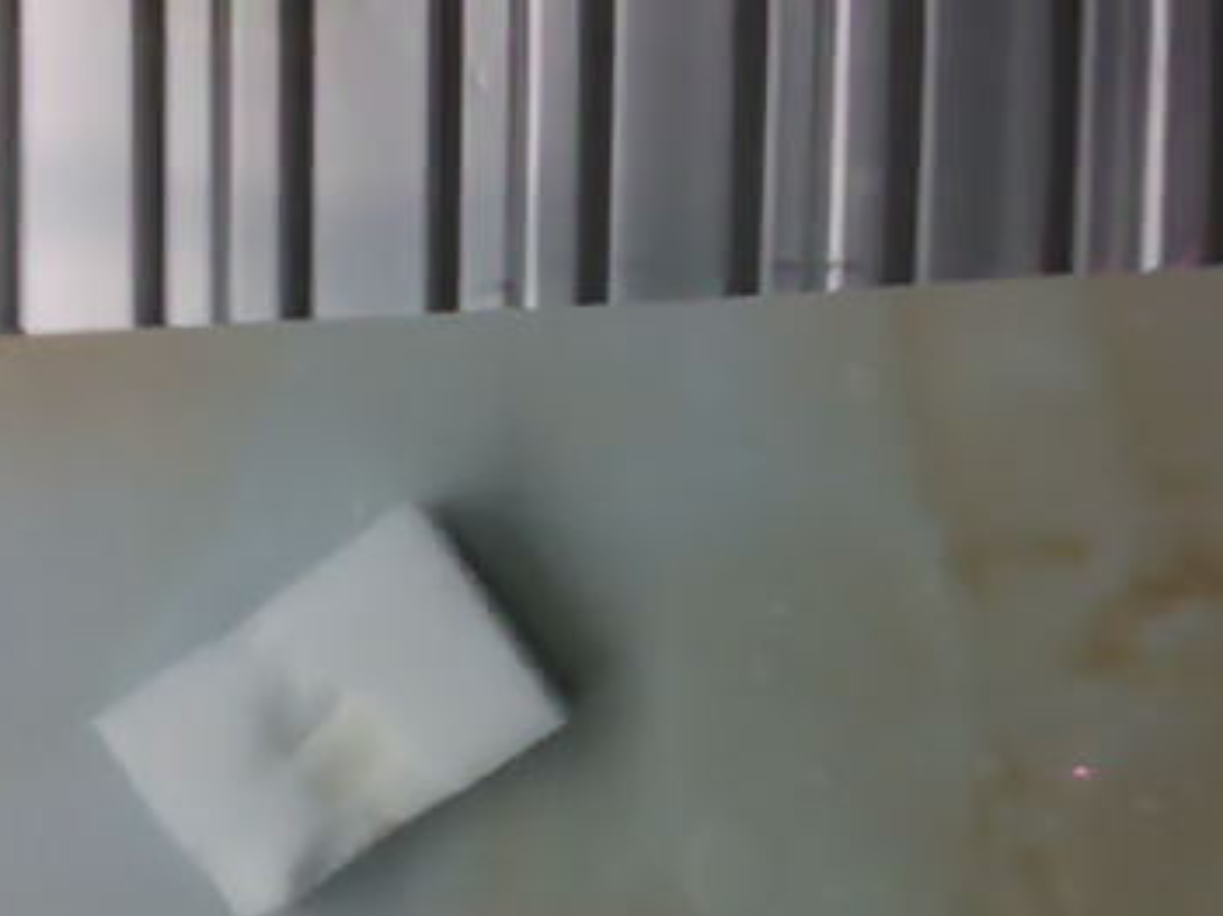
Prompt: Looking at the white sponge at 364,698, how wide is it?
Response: roughly 65 mm

